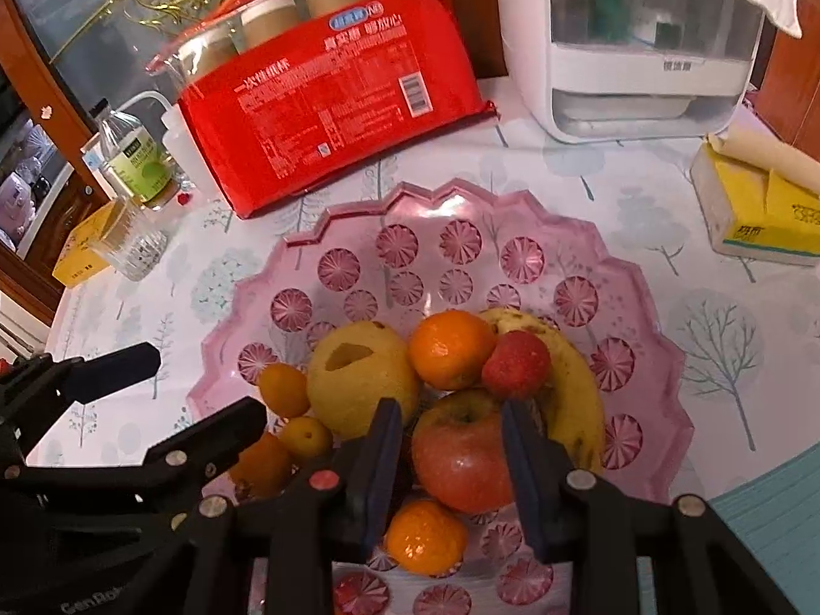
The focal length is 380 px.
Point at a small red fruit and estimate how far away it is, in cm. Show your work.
Position in the image: (515, 362)
Endpoints: (503, 398), (535, 335)
Apparent size = √((535 − 503)² + (398 − 335)²) = 71 px
Real size ≈ 3.3 cm
Depth = focal length × real size / apparent size = 380 × 3.3 / 71 = 17.7 cm
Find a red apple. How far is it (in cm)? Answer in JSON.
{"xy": [464, 457], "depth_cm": 16.7}
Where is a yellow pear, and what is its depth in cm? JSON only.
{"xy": [359, 373], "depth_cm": 18.9}
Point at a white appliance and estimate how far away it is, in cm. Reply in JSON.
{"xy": [628, 28], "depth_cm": 22.4}
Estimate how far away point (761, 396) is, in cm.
20.0
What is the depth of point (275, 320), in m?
0.234
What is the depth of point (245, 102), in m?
0.266
